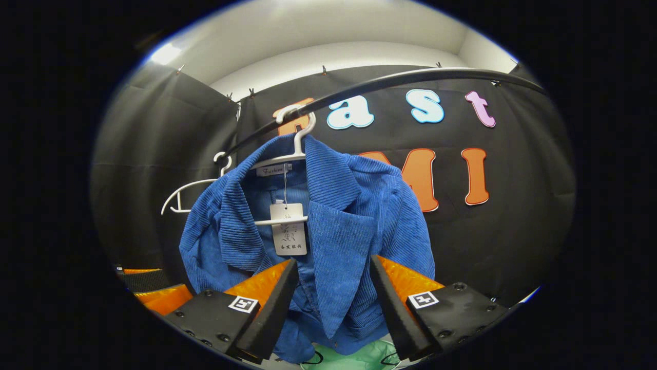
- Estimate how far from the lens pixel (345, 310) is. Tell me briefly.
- Pixel (345, 310) sits 17.4 cm from the camera.
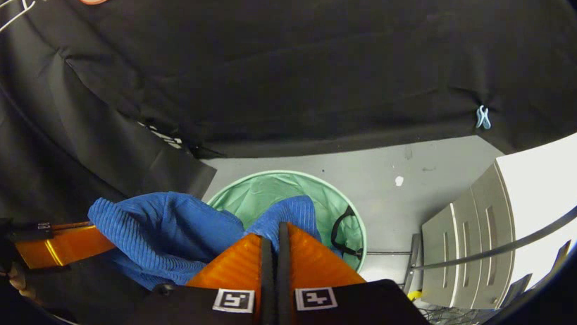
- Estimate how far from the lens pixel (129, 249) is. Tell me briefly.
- Pixel (129, 249) sits 12.1 cm from the camera.
